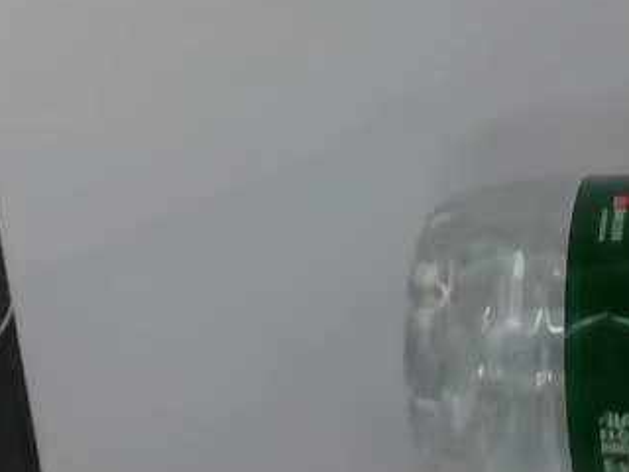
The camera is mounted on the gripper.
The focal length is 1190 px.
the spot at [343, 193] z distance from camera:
274 mm
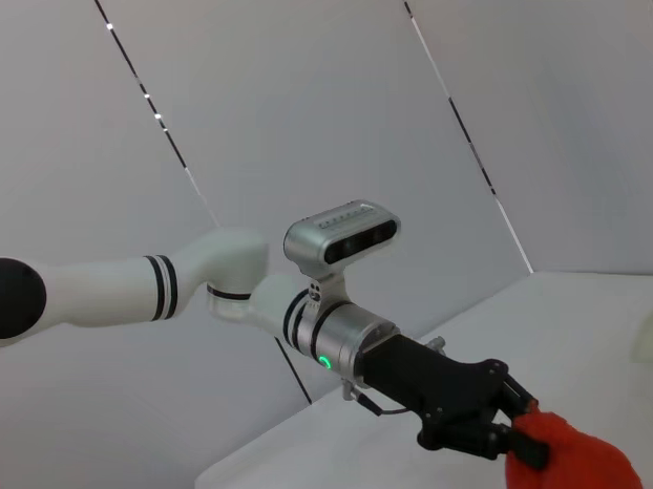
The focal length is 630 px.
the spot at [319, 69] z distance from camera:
950 mm
